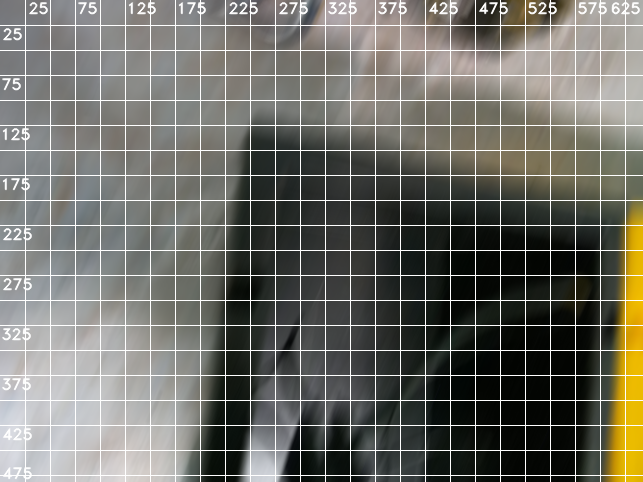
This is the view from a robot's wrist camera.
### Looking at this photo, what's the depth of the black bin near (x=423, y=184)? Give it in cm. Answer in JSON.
{"estimate_cm": 9.2}

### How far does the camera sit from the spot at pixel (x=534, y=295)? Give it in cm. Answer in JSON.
{"estimate_cm": 13.1}

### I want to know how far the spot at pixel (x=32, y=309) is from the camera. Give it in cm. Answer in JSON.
{"estimate_cm": 13.4}

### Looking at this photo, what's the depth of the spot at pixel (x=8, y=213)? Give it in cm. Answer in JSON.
{"estimate_cm": 13.1}

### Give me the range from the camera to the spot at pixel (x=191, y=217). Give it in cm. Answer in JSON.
{"estimate_cm": 15.0}

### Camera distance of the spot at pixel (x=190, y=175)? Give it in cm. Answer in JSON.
{"estimate_cm": 14.9}

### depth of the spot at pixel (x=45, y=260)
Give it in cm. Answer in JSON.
{"estimate_cm": 13.5}

